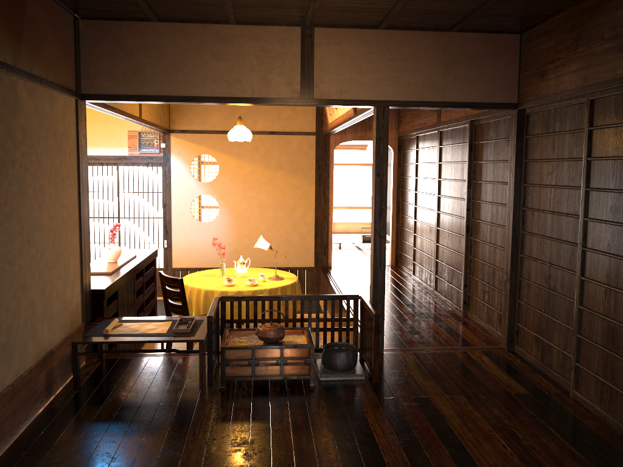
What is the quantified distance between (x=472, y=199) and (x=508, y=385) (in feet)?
7.03

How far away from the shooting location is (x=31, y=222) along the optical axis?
3217 mm

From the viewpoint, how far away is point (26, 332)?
3153 mm

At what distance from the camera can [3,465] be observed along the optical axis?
272 cm

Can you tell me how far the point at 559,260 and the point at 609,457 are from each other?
1.41 meters

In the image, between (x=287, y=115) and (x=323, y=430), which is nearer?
(x=323, y=430)

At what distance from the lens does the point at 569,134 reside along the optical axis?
3.75 m

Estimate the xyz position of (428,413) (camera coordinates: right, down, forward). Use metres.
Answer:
(0.72, 1.22, 3.34)

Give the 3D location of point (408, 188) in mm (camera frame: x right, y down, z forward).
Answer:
(1419, -426, 7885)

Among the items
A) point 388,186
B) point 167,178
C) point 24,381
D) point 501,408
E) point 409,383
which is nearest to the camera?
point 24,381

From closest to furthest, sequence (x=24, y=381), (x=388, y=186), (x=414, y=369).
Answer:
(x=24, y=381)
(x=414, y=369)
(x=388, y=186)

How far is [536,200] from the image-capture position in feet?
13.7

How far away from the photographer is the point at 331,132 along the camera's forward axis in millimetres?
7371

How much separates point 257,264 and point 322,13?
4.97 metres

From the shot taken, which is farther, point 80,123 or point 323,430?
point 80,123

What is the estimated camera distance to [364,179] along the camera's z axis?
16.8 meters

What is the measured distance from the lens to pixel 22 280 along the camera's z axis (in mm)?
3104

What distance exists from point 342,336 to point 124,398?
295 cm

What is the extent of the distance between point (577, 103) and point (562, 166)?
1.48ft

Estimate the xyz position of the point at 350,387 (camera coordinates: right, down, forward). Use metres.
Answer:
(0.27, 1.17, 3.74)

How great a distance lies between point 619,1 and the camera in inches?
123

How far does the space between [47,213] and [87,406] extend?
1.25 meters

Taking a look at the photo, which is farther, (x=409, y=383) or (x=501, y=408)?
(x=409, y=383)
